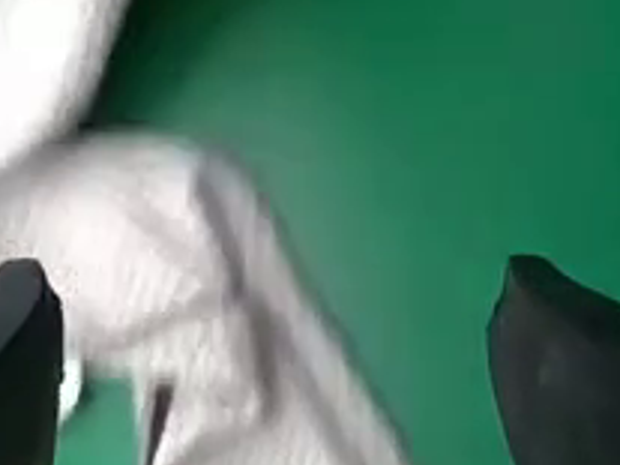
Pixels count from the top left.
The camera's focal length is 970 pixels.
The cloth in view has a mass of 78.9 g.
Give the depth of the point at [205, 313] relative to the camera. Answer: approx. 323 mm
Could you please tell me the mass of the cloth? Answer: The cloth has a mass of 78.9 g.
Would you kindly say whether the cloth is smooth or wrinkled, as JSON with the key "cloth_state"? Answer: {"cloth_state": "wrinkled"}
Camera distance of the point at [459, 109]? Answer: approx. 359 mm
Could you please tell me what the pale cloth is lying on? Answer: A green surface
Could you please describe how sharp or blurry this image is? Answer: Rather blurry
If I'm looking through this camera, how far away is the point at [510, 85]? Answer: approx. 358 mm
